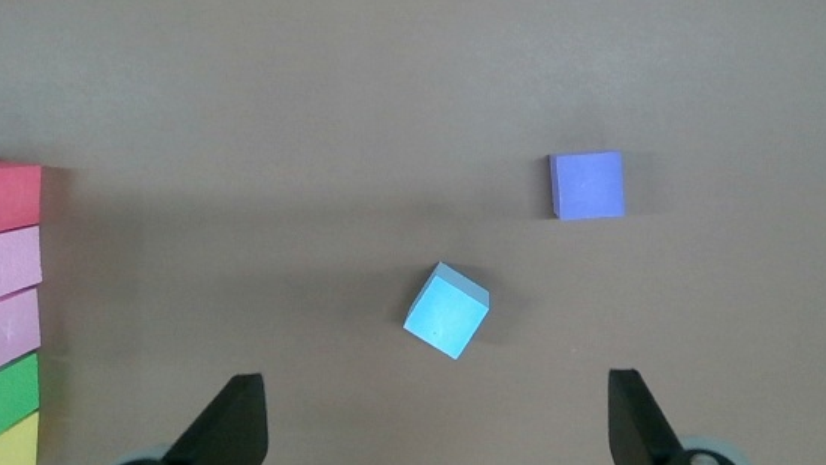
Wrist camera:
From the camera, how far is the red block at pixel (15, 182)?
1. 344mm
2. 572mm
2.
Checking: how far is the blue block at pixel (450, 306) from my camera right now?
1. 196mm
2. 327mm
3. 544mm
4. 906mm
3.
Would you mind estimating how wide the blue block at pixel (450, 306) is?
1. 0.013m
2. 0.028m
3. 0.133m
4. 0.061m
4.
